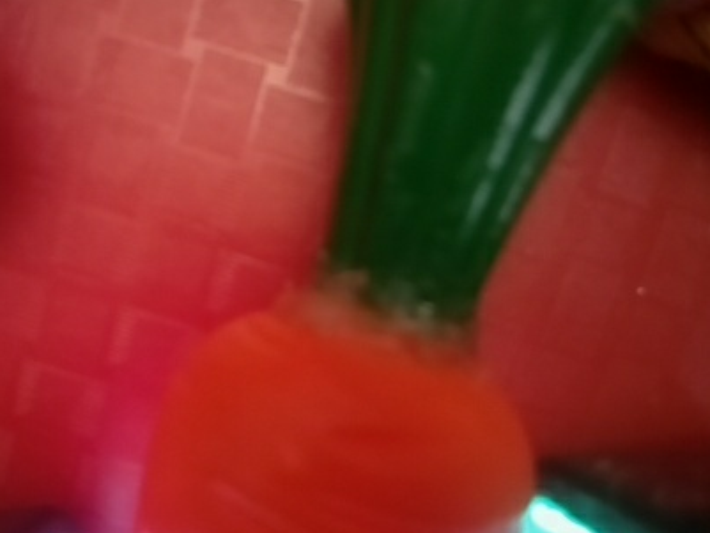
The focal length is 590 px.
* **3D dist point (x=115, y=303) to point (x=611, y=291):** 5.2cm.
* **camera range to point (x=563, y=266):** 6.3cm.
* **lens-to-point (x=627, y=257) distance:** 6.4cm.
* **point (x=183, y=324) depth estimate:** 5.9cm.
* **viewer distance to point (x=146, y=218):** 5.8cm.
